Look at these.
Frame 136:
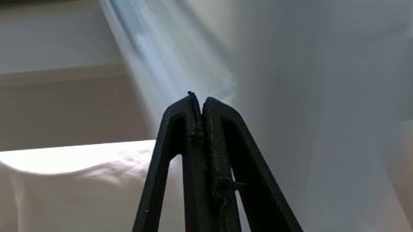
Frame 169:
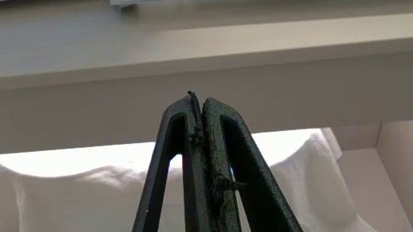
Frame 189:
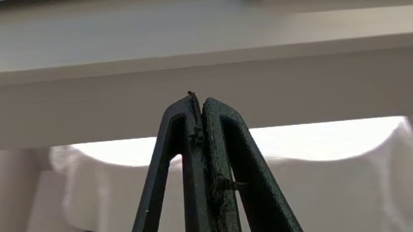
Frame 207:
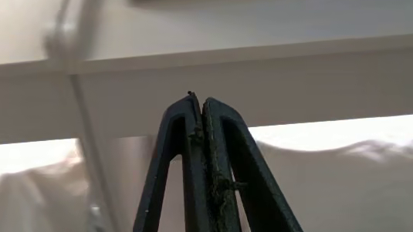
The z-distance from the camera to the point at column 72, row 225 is 765 mm.
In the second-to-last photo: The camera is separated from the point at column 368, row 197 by 740 mm.
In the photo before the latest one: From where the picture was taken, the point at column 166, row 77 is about 457 mm away.
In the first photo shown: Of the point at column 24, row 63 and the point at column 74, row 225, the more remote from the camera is the point at column 74, row 225.
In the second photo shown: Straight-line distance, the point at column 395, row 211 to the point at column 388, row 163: 101 mm.
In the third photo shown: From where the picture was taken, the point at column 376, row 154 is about 715 mm away.
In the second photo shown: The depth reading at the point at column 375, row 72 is 474 mm.
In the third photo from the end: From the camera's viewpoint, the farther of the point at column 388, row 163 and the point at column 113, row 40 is the point at column 388, row 163.
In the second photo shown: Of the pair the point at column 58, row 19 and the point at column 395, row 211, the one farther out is the point at column 395, row 211.
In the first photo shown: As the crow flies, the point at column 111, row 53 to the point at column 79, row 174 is 298 mm.
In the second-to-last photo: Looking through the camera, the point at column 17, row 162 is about 894 mm away.
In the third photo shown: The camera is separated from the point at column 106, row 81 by 453 mm.
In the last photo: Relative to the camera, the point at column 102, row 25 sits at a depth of 487 mm.
